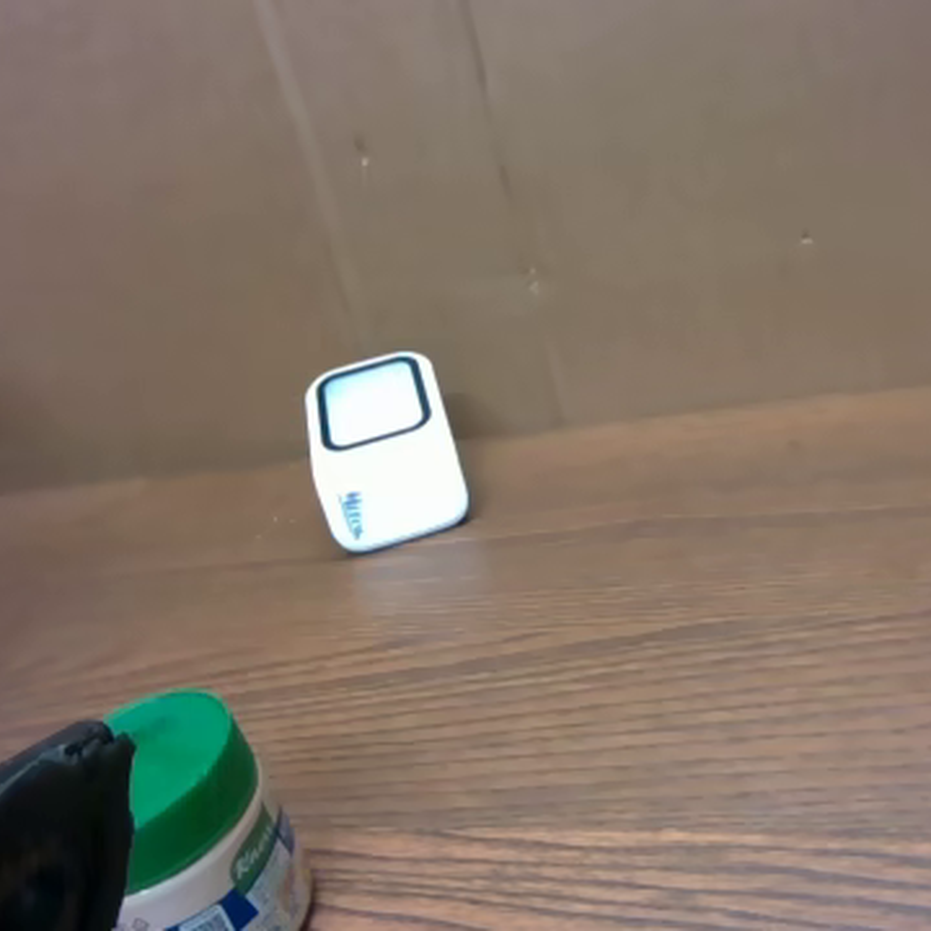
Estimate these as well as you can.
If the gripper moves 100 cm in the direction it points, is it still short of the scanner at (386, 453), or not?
nope
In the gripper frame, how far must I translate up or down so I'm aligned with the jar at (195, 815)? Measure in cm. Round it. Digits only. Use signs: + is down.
13
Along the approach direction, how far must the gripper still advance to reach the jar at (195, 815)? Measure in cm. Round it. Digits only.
11
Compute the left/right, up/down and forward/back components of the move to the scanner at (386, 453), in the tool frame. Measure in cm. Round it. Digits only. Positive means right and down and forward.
-12, 14, 40
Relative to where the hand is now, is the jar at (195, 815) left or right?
left
